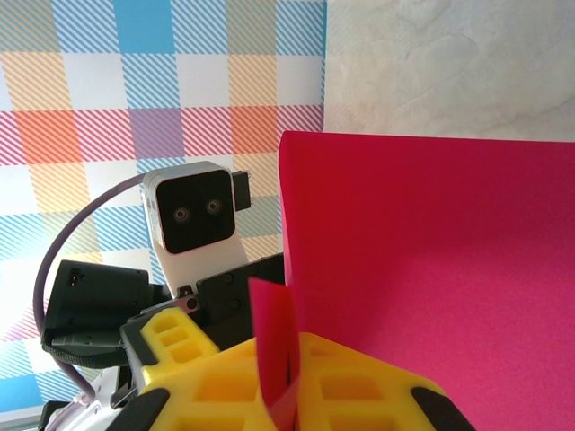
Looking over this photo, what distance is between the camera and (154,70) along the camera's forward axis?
1.920 feet

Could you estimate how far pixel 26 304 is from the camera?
0.66 m

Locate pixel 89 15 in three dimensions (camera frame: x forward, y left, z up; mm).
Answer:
(539, 299, 310)

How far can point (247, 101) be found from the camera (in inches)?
25.07

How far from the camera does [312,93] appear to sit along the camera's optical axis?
65.9 cm

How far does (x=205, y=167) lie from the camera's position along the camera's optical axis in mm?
207

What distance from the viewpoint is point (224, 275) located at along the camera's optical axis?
7.84 inches

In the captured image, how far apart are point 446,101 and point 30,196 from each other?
64.9 centimetres

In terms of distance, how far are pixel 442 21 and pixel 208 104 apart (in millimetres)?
414

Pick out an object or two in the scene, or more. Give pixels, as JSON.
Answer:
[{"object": "paper", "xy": [431, 269]}]

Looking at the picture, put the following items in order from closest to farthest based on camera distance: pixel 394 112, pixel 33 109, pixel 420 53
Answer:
pixel 420 53, pixel 394 112, pixel 33 109

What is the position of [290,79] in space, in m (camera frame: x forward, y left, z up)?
(0.642, -0.013, 0.251)

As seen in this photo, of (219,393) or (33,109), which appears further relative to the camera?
(33,109)

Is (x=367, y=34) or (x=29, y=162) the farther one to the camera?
(x=29, y=162)

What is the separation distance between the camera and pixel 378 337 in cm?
16.4

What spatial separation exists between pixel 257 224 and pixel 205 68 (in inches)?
12.07

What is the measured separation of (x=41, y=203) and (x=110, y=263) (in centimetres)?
15.4

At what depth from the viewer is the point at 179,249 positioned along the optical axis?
19.6 centimetres
